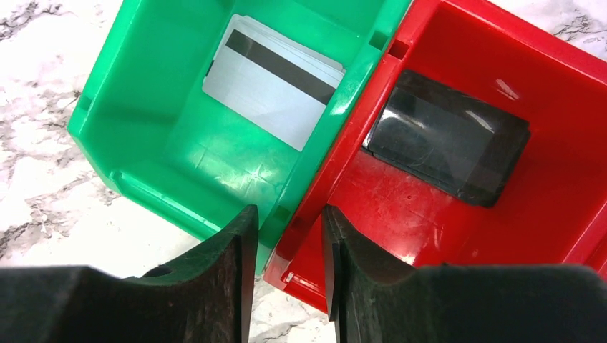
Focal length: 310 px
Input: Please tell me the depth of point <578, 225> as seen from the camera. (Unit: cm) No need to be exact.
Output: The distance between the lens and point <578, 225> is 15 centimeters.
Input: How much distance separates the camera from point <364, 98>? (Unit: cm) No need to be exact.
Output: In camera coordinates, point <364, 98> has a depth of 13 centimeters.
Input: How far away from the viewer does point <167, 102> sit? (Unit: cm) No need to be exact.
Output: The estimated depth of point <167, 102> from the camera is 21 centimeters.
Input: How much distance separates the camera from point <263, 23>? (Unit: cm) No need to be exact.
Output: The depth of point <263, 23> is 21 centimeters.
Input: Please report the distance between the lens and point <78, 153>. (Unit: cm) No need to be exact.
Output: Relative to the camera, point <78, 153> sits at a depth of 24 centimeters.
